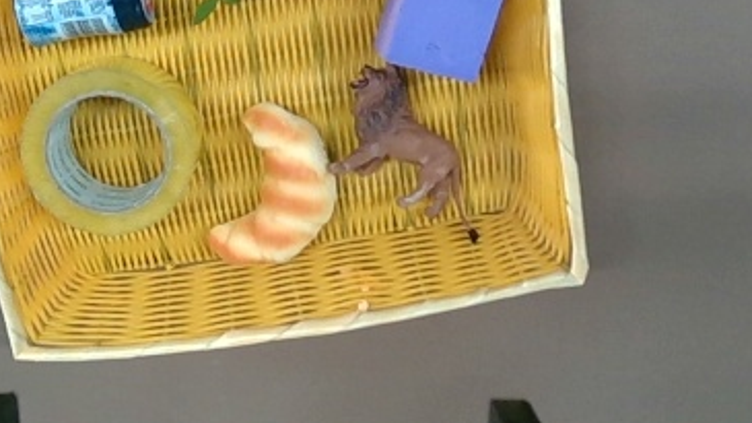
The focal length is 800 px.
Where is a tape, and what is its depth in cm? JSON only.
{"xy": [83, 201], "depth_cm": 52.8}
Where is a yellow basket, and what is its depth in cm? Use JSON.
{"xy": [83, 298], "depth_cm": 55.3}
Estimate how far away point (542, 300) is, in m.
0.557
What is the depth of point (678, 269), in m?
0.548
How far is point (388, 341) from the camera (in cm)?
56.8
